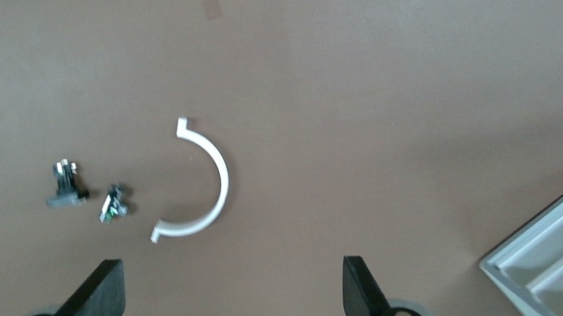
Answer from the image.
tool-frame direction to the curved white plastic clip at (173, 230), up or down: down
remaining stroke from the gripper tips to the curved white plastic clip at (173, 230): 393 mm
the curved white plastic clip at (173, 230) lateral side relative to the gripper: left
